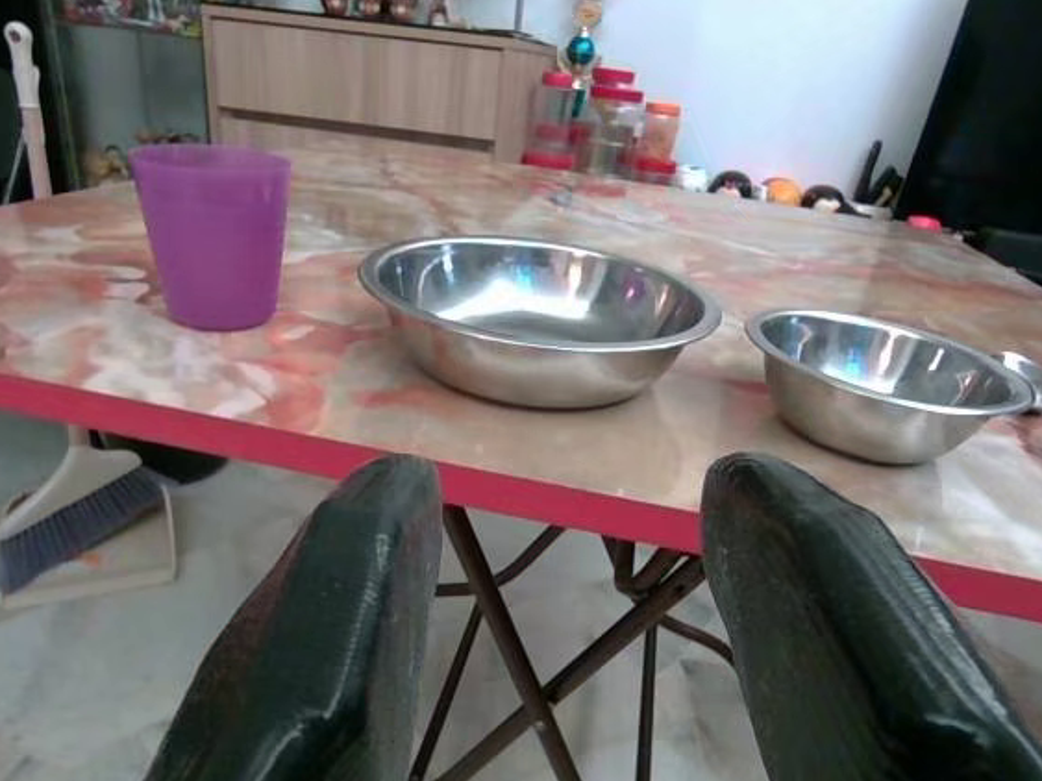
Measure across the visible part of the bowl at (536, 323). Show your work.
Actual size ≈ 13.8 cm
Edges: (375, 297), (682, 348)
Size in the image = √((682 − 375)² + (348 − 297)²) = 311 px
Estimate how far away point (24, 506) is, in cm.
125.0
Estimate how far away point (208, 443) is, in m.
0.32
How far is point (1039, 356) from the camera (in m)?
0.52
